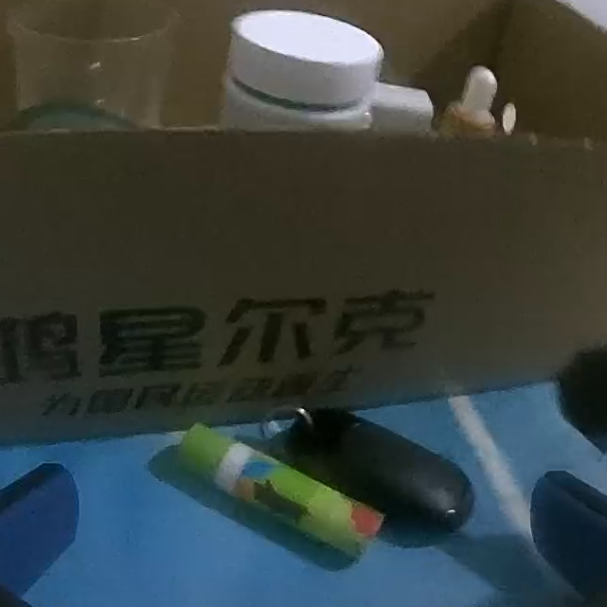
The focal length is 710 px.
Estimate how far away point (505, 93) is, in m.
0.399
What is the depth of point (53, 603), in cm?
18.4
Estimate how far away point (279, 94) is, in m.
0.223
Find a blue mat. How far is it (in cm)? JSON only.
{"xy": [114, 564], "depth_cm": 19.7}
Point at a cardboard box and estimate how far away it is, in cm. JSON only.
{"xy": [303, 214], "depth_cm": 18.0}
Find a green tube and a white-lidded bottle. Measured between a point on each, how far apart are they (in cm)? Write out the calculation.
Green tube: pixel (279, 503), depth ≈ 20.7 cm
White-lidded bottle: pixel (303, 62), depth ≈ 21.9 cm
Offset across the image ≈ 13.8 cm
Depth offset = 21.9 - 20.7 = 1.2 cm
Total distance = sqrt(offset across the image^2 + depth offset^2) = sqrt(13.8^2 + 1.2^2) = 13.9 cm
